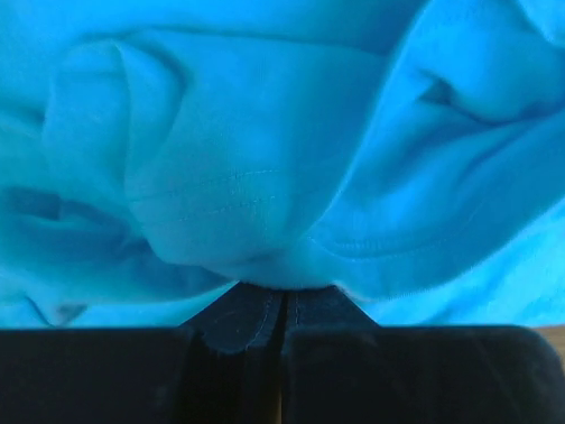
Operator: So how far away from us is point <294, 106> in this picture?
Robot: Around 12.4 centimeters
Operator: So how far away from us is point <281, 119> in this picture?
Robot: Around 12.4 centimeters
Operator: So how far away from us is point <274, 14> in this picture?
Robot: Around 11.4 centimeters
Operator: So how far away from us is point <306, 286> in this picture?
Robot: Around 10.1 centimeters
